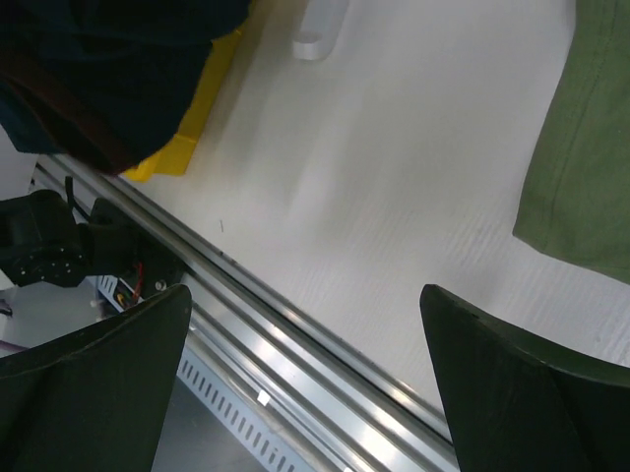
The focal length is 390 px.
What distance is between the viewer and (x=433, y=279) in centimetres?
30.1

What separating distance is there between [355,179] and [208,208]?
0.183 metres

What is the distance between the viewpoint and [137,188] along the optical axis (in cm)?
50.4

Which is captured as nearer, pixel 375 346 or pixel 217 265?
pixel 375 346

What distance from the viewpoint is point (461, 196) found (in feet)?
0.961

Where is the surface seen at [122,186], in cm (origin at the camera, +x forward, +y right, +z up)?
(52.6, -26.4, 7.3)

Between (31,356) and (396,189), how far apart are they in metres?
0.280

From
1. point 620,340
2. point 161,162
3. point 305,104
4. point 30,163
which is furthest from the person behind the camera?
point 30,163

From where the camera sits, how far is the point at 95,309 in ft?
1.742

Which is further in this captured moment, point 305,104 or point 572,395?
point 305,104

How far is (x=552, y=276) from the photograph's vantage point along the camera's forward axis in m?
0.259

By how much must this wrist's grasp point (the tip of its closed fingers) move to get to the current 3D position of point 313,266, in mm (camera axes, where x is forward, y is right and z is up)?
(210, 2, -6)

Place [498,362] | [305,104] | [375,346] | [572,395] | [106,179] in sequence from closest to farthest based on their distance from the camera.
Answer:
1. [572,395]
2. [498,362]
3. [375,346]
4. [305,104]
5. [106,179]

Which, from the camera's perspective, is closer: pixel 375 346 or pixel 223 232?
pixel 375 346

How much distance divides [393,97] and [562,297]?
19.9 centimetres

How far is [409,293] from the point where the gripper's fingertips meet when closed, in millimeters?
182

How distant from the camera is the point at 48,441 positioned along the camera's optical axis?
68 millimetres

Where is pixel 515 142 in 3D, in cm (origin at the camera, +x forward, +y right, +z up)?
(27.4, 14.4, 7.0)

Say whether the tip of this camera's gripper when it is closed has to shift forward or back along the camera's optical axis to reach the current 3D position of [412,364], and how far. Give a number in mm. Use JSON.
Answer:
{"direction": "forward", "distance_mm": 158}

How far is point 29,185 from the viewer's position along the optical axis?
0.658 m

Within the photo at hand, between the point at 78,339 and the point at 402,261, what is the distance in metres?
0.259

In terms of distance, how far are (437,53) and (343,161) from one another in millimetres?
115

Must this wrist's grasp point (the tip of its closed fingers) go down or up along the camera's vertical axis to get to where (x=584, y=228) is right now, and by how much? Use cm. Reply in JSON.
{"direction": "up", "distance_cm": 2.7}

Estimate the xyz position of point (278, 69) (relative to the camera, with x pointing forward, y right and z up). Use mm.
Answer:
(389, -37, 172)

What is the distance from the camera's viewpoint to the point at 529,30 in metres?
0.272

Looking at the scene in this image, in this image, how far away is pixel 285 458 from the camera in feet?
1.201

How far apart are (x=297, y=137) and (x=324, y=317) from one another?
0.173 m
